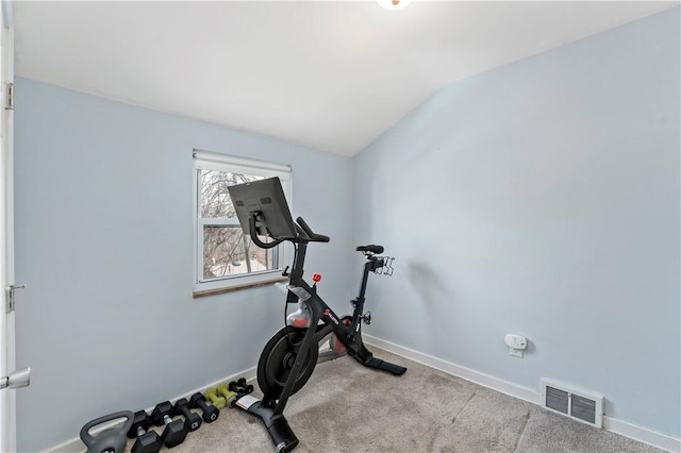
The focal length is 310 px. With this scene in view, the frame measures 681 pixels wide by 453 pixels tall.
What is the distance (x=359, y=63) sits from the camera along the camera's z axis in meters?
2.09

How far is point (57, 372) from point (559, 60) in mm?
3603

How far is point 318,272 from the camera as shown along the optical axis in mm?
3066

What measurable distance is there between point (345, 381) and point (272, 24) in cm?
253

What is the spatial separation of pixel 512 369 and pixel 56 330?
296 centimetres

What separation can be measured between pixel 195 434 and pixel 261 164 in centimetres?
194

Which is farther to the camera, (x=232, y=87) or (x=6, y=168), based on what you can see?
(x=232, y=87)

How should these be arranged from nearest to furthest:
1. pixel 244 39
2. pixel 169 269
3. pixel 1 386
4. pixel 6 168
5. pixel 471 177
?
pixel 1 386
pixel 6 168
pixel 244 39
pixel 169 269
pixel 471 177

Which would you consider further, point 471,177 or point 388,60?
point 471,177

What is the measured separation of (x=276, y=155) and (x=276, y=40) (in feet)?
3.42

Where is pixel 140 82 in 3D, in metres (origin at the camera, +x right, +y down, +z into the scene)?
(-1.15, -0.83, 1.76)

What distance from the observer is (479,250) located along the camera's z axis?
2477mm

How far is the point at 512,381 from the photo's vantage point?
2.31 m

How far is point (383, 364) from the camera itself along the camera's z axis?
2.68 metres

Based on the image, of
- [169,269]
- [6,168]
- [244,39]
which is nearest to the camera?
[6,168]

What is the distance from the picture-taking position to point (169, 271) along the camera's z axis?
2.05 m

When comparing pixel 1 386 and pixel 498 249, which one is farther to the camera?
pixel 498 249

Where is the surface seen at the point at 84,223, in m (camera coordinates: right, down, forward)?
(-1.44, -0.01, 1.72)

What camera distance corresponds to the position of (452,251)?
8.64ft

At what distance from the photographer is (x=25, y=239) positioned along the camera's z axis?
1542 mm

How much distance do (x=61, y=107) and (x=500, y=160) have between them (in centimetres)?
283

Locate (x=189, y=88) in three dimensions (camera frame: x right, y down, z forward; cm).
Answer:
(-94, -86, 190)

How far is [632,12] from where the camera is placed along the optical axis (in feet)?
5.78
